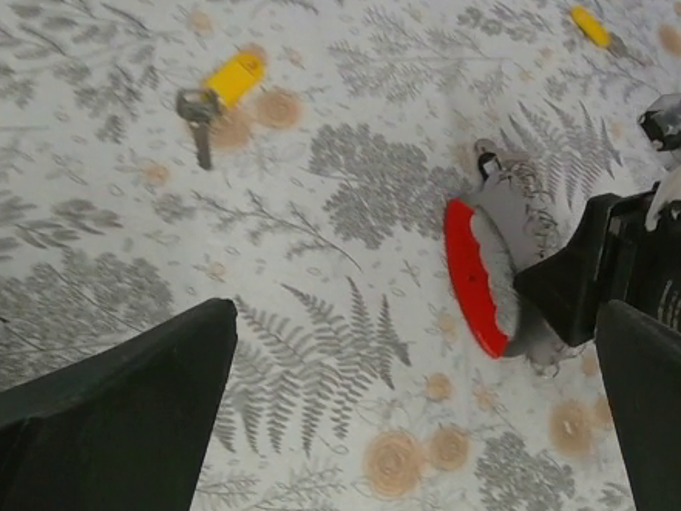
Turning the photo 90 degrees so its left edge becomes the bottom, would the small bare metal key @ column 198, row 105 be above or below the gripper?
below

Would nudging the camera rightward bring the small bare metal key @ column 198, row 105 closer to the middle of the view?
no

